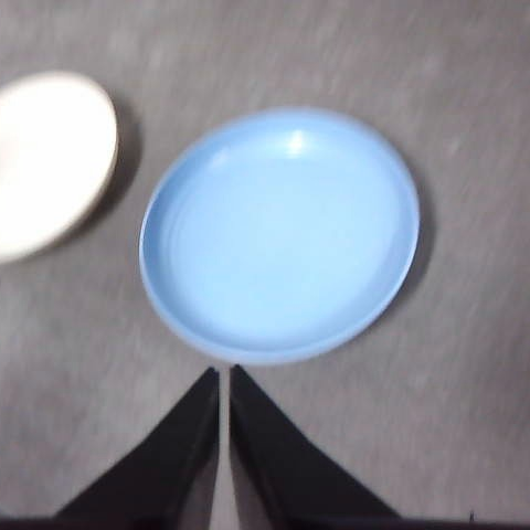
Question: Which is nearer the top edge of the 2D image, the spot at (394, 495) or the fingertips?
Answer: The fingertips.

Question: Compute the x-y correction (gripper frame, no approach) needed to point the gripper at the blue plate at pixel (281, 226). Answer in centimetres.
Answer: Right: 4.4cm, down: 3.8cm.

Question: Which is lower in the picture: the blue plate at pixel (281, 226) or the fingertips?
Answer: The fingertips.

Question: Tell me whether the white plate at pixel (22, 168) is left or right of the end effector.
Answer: Left.

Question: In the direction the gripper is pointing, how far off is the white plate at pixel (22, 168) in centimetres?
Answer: About 37.6cm.

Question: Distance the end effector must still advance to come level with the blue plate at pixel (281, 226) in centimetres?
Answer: About 25.5cm.

